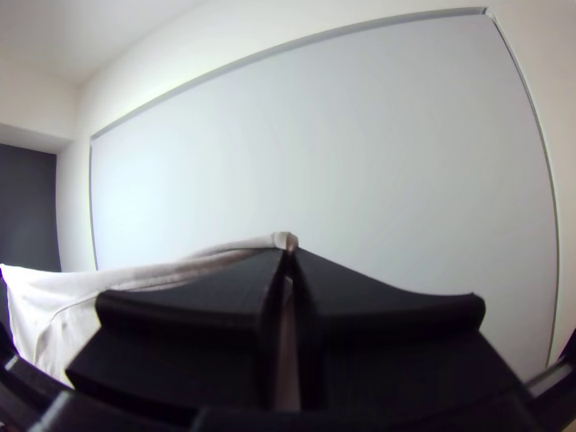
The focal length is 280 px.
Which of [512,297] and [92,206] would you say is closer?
[512,297]

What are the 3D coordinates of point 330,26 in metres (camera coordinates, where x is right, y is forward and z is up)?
(0.128, 0.664, 0.557)

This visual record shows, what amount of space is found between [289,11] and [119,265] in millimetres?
1180

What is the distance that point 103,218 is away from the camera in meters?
1.04

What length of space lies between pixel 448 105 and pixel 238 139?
1.987 ft

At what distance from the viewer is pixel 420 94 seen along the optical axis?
60.8cm

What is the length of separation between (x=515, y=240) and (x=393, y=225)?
0.37 metres

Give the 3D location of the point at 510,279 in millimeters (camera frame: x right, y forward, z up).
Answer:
(610, 561, -200)

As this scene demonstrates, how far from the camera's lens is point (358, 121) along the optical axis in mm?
670

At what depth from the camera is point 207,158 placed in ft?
2.72

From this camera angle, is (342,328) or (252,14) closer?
(342,328)

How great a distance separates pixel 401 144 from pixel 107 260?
1236 millimetres

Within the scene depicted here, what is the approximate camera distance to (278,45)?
2.384 feet

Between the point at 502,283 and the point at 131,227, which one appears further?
the point at 131,227

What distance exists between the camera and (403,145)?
2.089 ft

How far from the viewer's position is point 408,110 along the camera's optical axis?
2.047 ft

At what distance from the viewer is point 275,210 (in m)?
0.76
